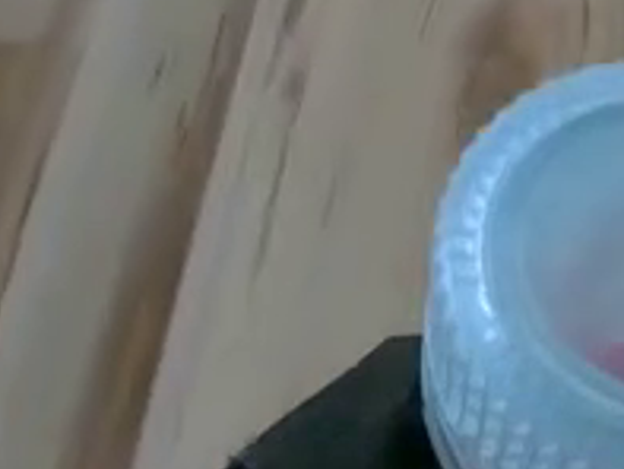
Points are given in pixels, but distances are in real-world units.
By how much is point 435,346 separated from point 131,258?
172 millimetres

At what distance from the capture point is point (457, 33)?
0.238m

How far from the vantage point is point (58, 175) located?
0.865 feet

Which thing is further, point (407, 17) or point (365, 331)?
point (407, 17)

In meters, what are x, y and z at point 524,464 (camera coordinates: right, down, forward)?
(0.016, 0.017, 0.076)

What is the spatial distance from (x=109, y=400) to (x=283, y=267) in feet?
0.154

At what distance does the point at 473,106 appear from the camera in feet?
0.753

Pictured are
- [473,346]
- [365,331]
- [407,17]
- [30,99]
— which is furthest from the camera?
[30,99]

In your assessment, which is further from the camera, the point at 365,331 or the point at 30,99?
the point at 30,99

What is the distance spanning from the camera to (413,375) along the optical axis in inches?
3.68

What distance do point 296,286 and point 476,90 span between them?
6.0 centimetres

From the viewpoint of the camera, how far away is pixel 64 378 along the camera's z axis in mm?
242

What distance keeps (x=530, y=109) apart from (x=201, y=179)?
0.173 meters

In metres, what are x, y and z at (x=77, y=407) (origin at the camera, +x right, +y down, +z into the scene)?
(-0.049, 0.037, 0.238)

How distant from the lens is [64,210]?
25.9cm

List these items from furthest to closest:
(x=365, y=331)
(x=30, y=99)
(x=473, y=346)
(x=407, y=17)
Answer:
(x=30, y=99) > (x=407, y=17) > (x=365, y=331) > (x=473, y=346)

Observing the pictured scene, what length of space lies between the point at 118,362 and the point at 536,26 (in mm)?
120

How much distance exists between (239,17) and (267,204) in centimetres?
5.3

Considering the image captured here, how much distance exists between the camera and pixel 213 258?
24.0cm

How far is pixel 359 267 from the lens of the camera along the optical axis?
22.6cm

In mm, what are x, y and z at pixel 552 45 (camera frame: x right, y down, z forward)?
(55, -43, 228)

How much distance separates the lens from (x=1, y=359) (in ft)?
0.820

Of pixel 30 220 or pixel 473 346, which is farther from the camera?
pixel 30 220
